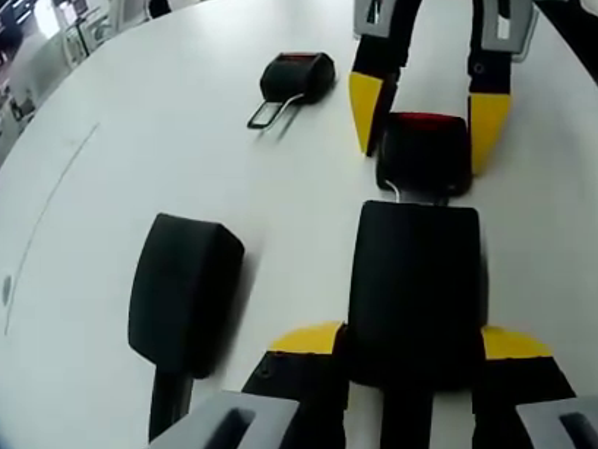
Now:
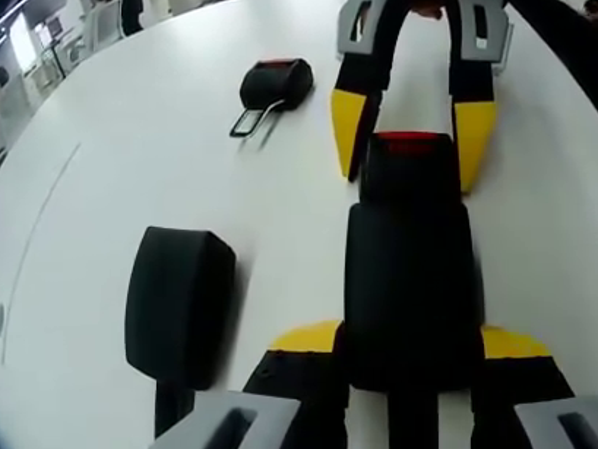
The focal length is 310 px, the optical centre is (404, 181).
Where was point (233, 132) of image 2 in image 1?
[250, 123]
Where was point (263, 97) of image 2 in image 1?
[284, 90]
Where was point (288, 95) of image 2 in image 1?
[309, 89]
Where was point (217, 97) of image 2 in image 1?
[238, 86]
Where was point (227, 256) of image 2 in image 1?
[236, 249]
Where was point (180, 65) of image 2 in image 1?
[203, 52]
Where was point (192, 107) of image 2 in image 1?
[212, 95]
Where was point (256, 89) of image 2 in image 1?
[277, 82]
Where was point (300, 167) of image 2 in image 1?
[315, 162]
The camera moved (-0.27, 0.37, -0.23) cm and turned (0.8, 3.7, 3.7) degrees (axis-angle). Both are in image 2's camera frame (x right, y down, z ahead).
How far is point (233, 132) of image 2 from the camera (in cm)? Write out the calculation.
Match in image 1: (250, 123)
Lens distortion: too large to triangulate
Depth ≈ 19.7 cm
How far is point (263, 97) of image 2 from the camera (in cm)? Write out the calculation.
Match in image 1: (284, 90)
Lens distortion: too large to triangulate
Depth ≈ 21.3 cm
